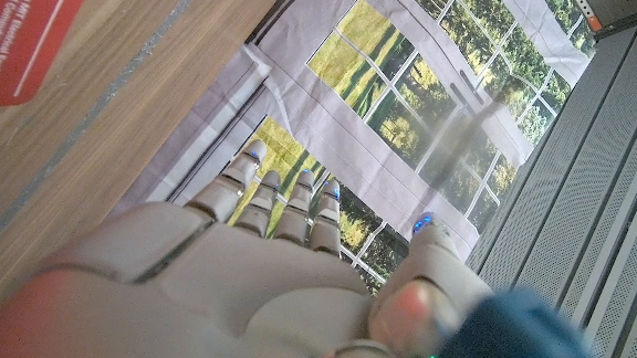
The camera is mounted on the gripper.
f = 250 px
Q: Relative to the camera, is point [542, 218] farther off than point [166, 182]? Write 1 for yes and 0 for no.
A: 1
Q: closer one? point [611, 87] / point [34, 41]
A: Point [34, 41].
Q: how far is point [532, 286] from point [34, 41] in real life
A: 163.5 cm.
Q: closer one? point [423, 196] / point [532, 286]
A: Point [423, 196].
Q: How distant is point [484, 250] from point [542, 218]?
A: 31.7 cm.
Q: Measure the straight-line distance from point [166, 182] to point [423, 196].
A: 62.0 cm.
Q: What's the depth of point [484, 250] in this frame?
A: 141.0 cm.
